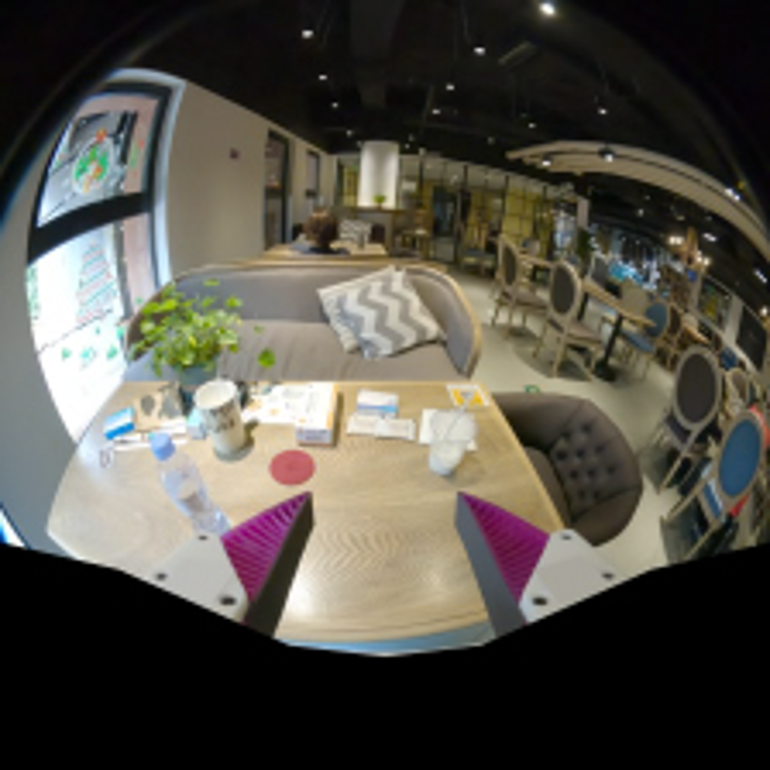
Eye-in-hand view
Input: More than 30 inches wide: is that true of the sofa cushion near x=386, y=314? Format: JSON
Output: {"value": false}
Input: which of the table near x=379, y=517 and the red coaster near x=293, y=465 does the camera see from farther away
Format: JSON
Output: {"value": "red coaster"}
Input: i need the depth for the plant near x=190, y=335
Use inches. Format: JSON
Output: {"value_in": 22.0}
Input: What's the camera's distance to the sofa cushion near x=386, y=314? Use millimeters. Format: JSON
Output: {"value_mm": 1376}
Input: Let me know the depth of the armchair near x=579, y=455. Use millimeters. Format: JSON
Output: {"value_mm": 841}
